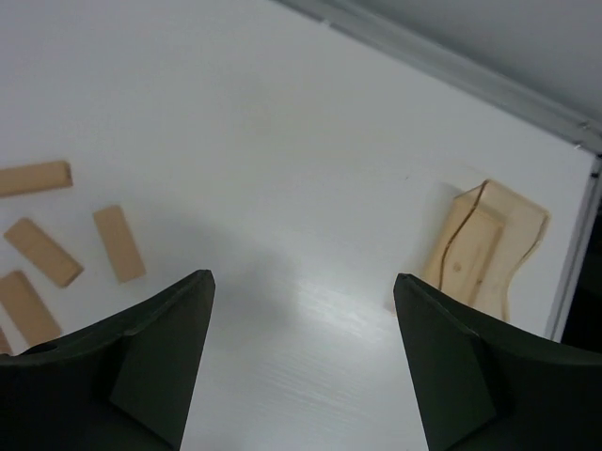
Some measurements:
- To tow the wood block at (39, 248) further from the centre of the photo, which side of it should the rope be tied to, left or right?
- left
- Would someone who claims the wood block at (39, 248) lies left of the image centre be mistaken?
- no
